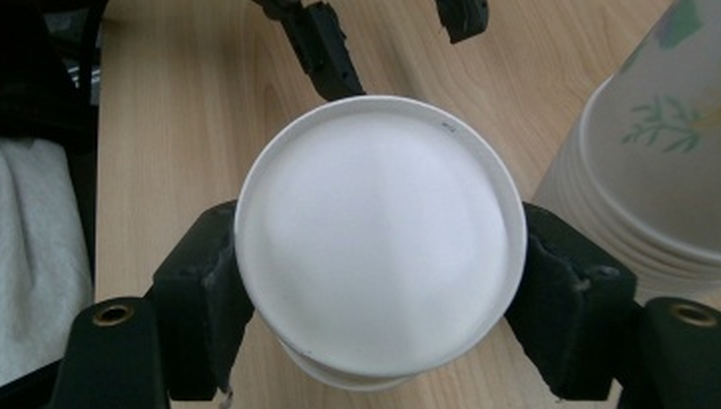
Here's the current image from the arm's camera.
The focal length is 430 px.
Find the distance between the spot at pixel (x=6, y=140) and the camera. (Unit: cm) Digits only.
31
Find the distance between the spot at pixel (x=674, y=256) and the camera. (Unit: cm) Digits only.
12
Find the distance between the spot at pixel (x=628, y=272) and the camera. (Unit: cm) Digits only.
7
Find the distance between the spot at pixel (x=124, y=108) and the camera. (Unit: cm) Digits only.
30
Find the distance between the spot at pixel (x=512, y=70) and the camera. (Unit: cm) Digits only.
28
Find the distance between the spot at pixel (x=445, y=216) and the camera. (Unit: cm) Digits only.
8
